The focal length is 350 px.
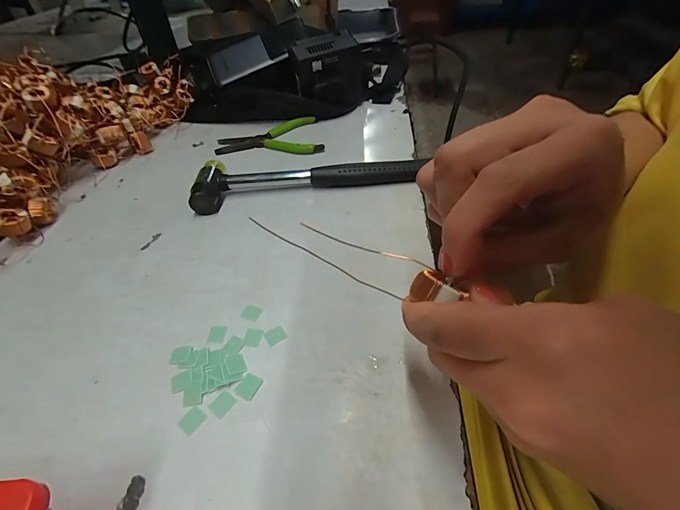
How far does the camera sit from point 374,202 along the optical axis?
299mm

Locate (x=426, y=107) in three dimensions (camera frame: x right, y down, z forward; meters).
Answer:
(0.487, -0.832, 1.946)

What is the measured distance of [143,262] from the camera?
0.868 feet

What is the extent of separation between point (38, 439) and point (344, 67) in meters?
0.405

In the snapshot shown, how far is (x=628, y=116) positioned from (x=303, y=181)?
281 mm

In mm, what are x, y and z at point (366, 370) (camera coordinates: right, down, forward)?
(15, 63, 189)

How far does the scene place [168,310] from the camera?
22.8cm

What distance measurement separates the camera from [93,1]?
4.085ft

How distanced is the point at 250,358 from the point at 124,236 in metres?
0.175

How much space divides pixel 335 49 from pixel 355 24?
0.429 meters

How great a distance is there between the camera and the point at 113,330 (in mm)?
220

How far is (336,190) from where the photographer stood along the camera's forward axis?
31.4 cm

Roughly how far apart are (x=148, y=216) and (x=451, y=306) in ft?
0.923

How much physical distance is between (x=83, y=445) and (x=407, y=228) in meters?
0.238

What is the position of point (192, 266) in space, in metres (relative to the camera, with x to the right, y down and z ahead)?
(-0.110, 0.009, 0.257)

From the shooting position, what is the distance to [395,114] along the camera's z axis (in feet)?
1.390

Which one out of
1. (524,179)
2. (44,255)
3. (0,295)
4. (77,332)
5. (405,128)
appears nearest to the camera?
(524,179)

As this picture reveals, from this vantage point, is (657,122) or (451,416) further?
(657,122)

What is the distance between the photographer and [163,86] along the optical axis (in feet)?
1.505

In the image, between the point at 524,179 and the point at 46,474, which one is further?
the point at 46,474

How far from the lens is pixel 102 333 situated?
0.219m

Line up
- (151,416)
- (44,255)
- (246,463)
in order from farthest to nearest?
(44,255) → (151,416) → (246,463)

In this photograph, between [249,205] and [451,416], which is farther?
[249,205]
